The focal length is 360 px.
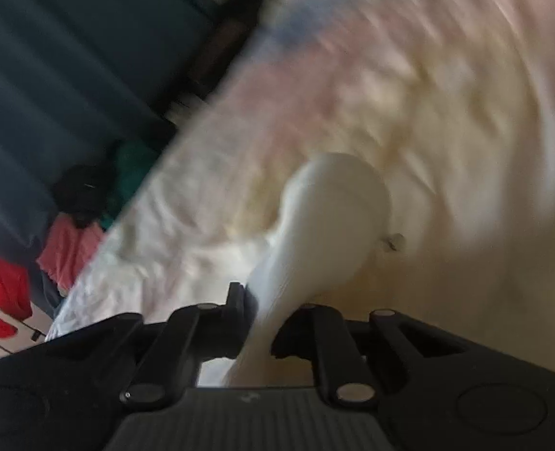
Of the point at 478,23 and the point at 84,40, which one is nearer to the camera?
the point at 478,23

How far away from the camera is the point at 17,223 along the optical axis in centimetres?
117.4

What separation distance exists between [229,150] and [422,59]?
0.845 feet

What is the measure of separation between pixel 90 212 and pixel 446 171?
47.08 inches

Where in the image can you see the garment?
(322, 214)

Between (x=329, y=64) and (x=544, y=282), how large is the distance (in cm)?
35.8

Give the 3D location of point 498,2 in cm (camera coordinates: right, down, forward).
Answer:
(21.2, -20.4, 24.0)

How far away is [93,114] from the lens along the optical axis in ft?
4.461

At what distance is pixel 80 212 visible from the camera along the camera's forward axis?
115.9 cm

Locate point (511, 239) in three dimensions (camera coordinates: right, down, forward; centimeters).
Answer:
(11.7, 0.8, 15.2)

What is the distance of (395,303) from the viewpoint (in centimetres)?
18.3

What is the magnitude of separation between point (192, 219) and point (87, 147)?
1.243 m

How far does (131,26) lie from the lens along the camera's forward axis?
140.6 cm

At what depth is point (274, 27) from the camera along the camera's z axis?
64.5 centimetres

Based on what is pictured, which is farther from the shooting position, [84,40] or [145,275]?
[84,40]

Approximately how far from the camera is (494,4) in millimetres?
243

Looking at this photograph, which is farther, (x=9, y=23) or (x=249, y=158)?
(x=9, y=23)

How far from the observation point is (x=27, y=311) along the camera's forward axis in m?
1.042
